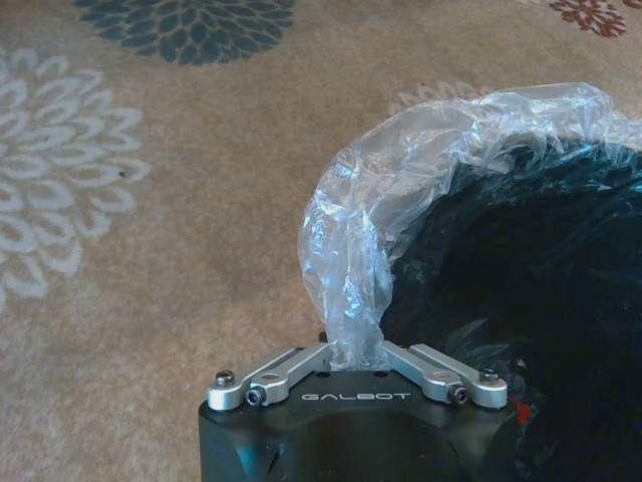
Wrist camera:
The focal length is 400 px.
**pixel (x=135, y=77) or pixel (x=163, y=456) nearer to camera**
Pixel (x=163, y=456)

**Which sits closer to the camera, pixel (x=392, y=40) or pixel (x=71, y=119), in this frame?**
Pixel (x=71, y=119)

**Pixel (x=193, y=360) from pixel (x=34, y=444), distance? Report lengths in centimeters. A rough figure will do.**
15 centimeters

**What's the camera's distance to pixel (x=34, y=444)? Report lengths in centimeters. A rough figure will do.**
36 centimeters

**I'd like to know which is nearer the camera: pixel (x=193, y=360) or pixel (x=445, y=61).**
Pixel (x=193, y=360)

**How far would I have to move to get from pixel (x=445, y=61) to pixel (x=71, y=119) in a straight line? Report lengths in centimeters. A rough figure will do.**
65 centimeters

